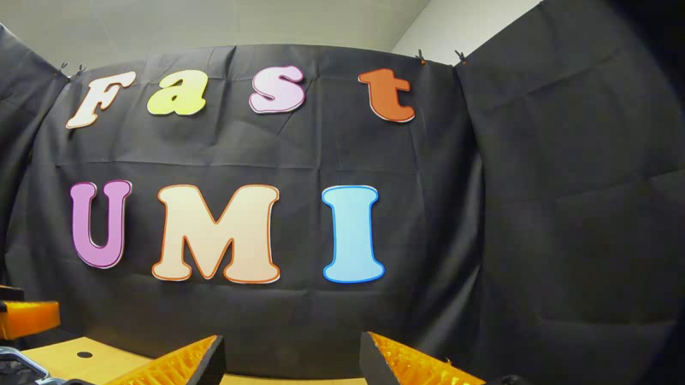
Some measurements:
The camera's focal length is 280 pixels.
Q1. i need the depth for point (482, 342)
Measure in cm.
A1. 73.1cm

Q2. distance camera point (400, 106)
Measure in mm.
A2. 971mm

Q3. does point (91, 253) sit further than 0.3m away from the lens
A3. Yes

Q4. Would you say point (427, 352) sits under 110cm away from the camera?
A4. Yes

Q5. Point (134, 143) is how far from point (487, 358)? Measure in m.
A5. 1.487m

